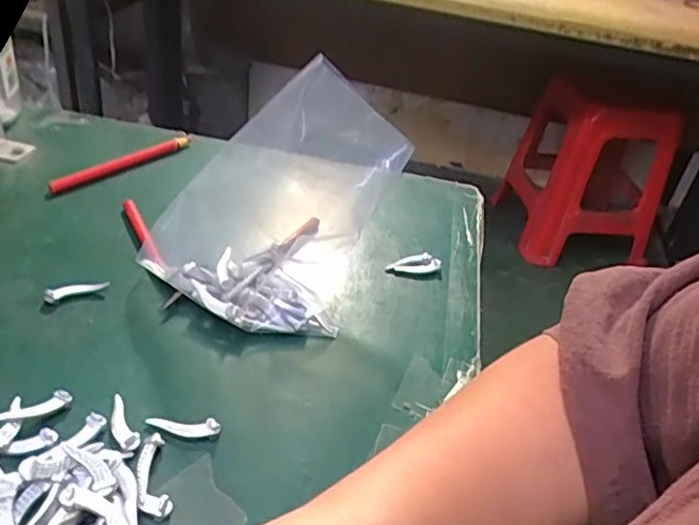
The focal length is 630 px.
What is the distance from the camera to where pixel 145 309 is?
0.409m

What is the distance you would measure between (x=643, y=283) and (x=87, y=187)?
0.419m

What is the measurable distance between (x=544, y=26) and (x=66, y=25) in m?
1.085

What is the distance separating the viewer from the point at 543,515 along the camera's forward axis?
0.890 ft

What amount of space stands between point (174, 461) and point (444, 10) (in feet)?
3.393

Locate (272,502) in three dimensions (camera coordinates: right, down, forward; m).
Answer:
(-0.038, 0.120, 0.313)

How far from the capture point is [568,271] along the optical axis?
1987mm

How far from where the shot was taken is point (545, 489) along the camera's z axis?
0.884 ft

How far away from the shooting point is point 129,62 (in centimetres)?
180.1

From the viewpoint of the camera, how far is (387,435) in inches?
13.96

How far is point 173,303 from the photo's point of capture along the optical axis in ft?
1.351

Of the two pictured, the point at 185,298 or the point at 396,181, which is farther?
the point at 396,181

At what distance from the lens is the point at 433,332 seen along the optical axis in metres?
0.426

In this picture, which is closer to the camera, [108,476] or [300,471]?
[108,476]

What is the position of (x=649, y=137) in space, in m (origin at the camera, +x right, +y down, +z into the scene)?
(0.863, -0.358, 1.803)

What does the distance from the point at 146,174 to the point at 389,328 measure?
0.269m

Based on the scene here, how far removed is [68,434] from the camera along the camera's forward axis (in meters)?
0.324

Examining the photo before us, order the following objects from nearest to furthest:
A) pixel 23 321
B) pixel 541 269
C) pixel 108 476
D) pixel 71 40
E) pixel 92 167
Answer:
pixel 108 476
pixel 23 321
pixel 92 167
pixel 71 40
pixel 541 269

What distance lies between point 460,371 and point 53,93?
1.638 metres

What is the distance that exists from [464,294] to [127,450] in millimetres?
254

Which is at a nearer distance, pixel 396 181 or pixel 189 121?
pixel 396 181

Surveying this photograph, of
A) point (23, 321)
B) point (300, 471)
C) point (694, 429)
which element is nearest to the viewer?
point (694, 429)

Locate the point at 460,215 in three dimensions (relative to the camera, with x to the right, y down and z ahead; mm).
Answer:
(97, -41, 549)
